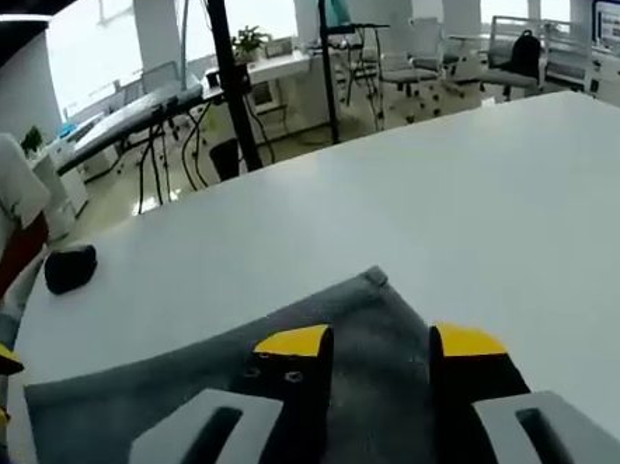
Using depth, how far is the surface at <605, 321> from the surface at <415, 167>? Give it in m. 0.25
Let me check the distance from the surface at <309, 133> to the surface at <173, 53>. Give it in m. 2.82
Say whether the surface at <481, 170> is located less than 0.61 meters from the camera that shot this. Yes
